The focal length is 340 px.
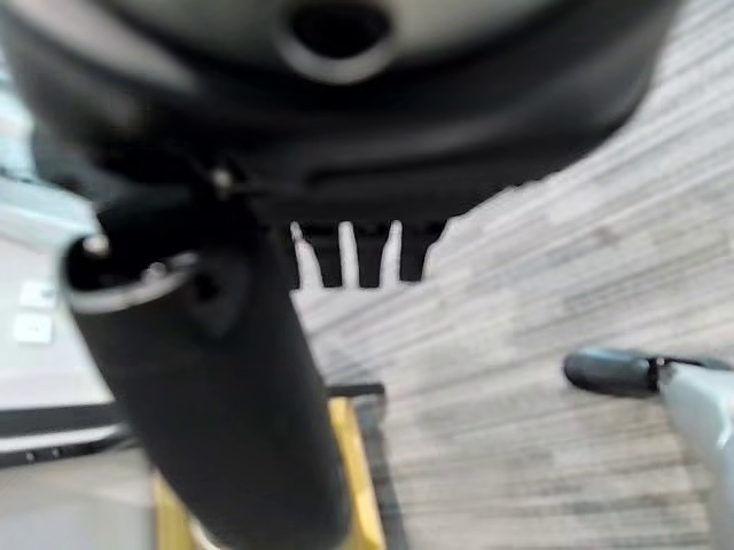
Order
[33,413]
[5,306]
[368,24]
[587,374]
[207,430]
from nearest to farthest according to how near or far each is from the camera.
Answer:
[368,24] → [207,430] → [33,413] → [587,374] → [5,306]

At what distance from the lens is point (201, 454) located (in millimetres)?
61

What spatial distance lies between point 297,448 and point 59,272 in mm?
50

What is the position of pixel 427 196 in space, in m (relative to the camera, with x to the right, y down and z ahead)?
(0.011, -0.016, 0.061)

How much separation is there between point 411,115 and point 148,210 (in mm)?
41

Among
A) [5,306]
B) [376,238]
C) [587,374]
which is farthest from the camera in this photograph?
[5,306]

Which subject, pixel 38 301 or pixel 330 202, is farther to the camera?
pixel 38 301

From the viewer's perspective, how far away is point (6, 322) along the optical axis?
2.838ft

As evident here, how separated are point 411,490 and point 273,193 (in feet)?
2.53

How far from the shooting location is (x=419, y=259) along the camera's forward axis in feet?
0.42

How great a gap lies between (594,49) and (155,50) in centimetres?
4.9

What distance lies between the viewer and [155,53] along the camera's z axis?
3.7 cm

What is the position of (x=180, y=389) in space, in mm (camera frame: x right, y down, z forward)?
(-29, 16, 54)

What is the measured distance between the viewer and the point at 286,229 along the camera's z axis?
102 mm

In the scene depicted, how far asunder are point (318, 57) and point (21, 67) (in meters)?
0.03

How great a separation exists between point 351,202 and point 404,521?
79.9 cm

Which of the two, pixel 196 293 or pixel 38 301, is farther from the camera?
pixel 38 301

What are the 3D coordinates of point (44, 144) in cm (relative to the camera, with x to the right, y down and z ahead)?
(-4.4, -1.9, 4.7)

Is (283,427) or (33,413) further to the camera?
(33,413)

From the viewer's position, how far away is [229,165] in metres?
0.05

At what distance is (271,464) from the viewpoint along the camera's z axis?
67 millimetres

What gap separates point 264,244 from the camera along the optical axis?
0.202 ft

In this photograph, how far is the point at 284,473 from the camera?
6.9 cm
